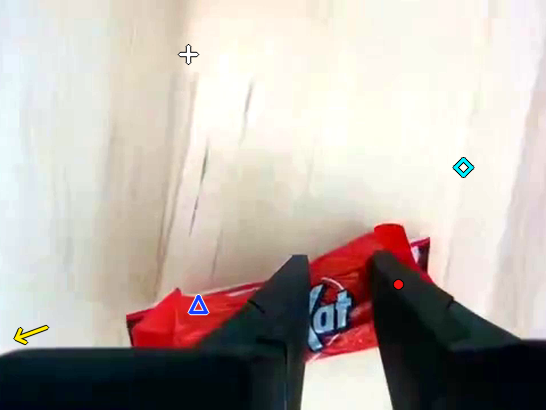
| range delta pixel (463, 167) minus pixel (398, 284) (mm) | 33 |
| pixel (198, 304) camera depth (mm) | 101 |
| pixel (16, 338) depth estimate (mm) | 115 |
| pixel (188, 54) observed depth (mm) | 111 |
